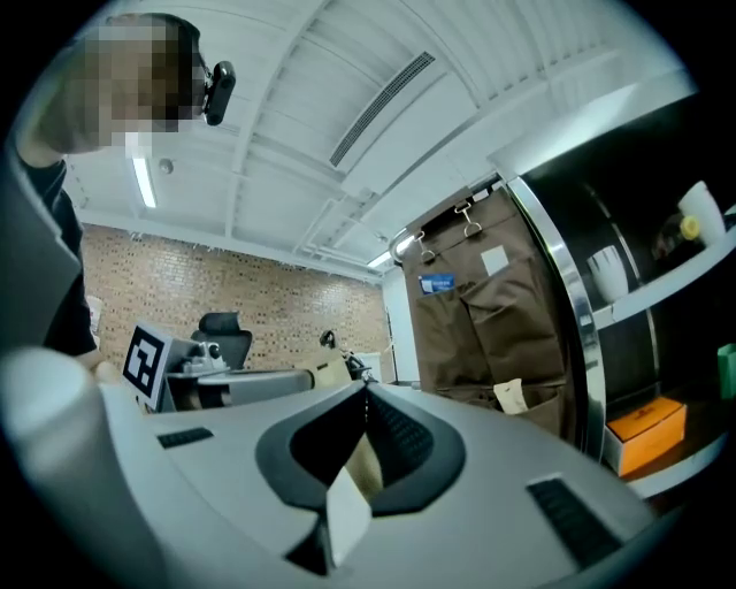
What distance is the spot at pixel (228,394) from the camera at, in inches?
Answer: 4.4
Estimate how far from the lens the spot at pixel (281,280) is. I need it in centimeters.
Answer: 265.0
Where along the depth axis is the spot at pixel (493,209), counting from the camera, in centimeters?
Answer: 25.6
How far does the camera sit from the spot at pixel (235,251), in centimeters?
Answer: 228.4
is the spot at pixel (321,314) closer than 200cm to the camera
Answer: No
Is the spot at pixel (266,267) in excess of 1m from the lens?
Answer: Yes
